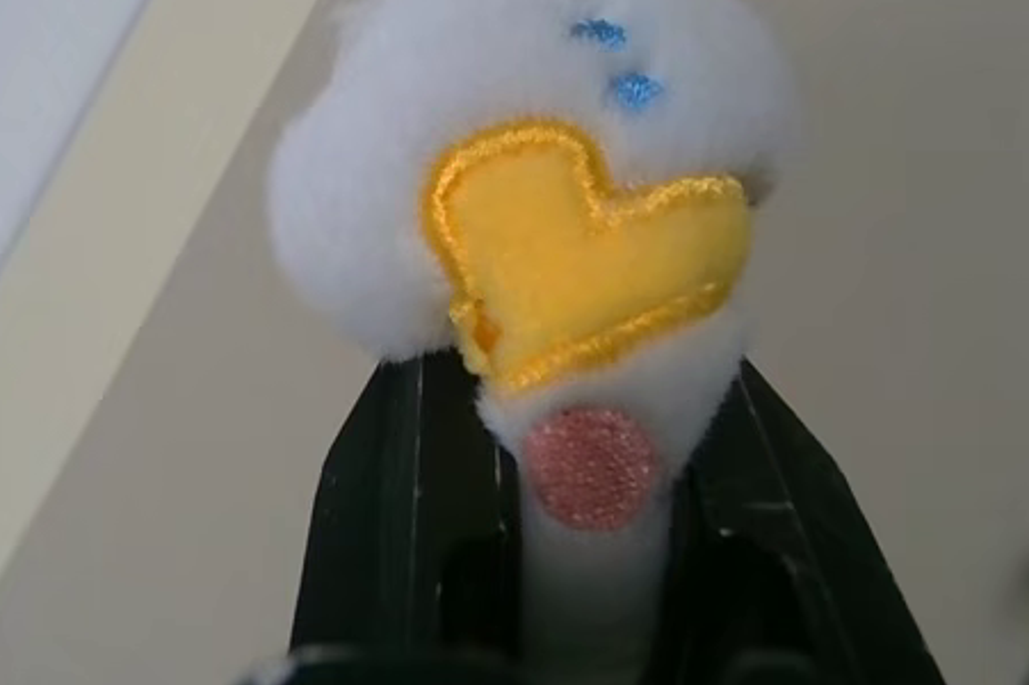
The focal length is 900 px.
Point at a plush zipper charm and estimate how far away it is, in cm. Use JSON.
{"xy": [539, 183], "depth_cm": 6.4}
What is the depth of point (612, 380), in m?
0.061
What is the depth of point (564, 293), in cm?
6.3
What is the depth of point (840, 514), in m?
0.063
